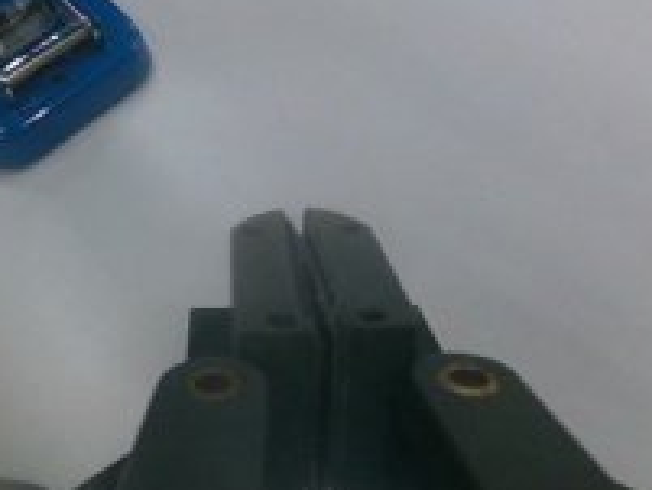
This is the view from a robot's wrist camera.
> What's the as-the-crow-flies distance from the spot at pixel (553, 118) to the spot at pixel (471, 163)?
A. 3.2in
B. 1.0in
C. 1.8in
B.
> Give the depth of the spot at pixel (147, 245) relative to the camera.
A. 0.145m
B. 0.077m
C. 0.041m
A.
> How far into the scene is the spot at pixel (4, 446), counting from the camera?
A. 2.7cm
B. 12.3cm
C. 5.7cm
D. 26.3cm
B.
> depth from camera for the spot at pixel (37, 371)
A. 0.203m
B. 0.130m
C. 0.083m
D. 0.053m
B.
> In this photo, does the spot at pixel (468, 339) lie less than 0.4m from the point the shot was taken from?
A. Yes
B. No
A.
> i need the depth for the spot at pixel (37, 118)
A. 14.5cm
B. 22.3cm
A.
